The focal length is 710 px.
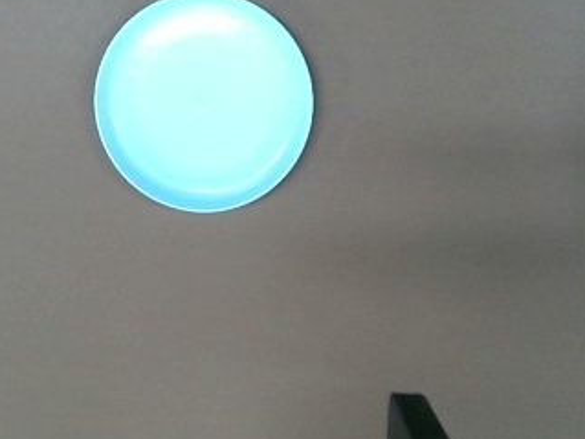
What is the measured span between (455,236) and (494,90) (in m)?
0.127

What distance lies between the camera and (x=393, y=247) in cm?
63.5

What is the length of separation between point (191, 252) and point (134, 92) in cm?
15.0

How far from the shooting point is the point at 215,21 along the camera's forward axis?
584mm

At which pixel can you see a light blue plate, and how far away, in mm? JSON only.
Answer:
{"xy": [202, 103], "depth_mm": 601}

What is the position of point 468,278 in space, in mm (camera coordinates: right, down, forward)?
(152, 50, 642)

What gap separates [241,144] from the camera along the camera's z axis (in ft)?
1.997

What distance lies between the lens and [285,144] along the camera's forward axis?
1.980 feet

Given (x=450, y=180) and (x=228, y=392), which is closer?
(x=450, y=180)

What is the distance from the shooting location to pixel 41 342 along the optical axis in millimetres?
657

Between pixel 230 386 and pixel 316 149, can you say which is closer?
pixel 316 149

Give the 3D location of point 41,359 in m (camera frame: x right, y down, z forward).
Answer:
(-0.237, 0.131, 0.660)

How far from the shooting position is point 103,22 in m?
0.591

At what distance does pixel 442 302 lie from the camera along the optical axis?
647 millimetres

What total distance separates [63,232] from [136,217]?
0.229 ft

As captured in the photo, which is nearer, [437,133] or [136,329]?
[437,133]

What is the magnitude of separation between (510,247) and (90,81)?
0.391 m

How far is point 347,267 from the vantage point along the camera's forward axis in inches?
25.18
